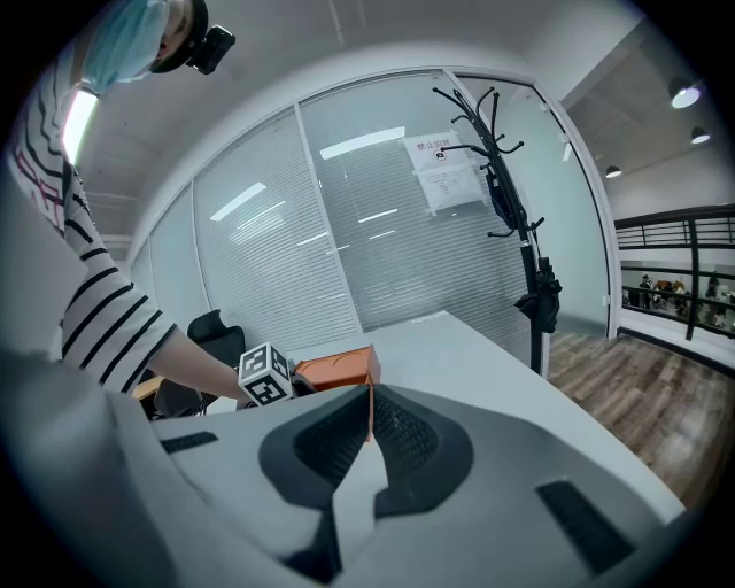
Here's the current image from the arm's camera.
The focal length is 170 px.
Measured from the camera, the closer of the box at 335,368 and the surface at 355,152 is the box at 335,368.
The surface at 301,330 lies at roughly 993 millimetres from the camera.
distance from the box at 335,368 to the surface at 497,156 is roughly 967 millimetres
The direct distance between the surface at 492,304 and the surface at 279,277 works out to 1244 millimetres.
The surface at 492,304 has a depth from the camera of 859 millimetres.
